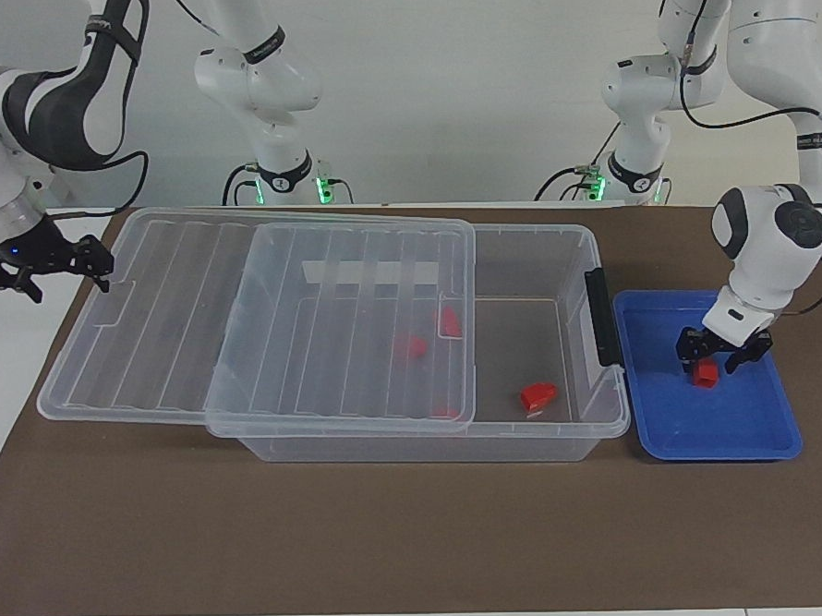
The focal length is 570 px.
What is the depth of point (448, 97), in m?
1.733
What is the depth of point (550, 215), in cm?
124.4
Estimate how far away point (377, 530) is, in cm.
84.7
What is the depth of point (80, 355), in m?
0.797
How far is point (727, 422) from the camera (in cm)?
95.3
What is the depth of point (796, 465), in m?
0.916
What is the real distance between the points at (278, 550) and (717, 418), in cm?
73.1
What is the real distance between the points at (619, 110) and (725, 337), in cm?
57.3
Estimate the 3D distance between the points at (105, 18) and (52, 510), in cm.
69.8
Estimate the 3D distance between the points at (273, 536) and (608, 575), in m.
0.492
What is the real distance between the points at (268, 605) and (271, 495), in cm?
15.6
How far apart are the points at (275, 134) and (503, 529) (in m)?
0.910
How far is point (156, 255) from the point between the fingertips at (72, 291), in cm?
12.6
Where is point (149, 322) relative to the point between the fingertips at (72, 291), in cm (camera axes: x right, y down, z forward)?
12.1, 4.7, -1.1
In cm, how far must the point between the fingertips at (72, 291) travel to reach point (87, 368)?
14.1
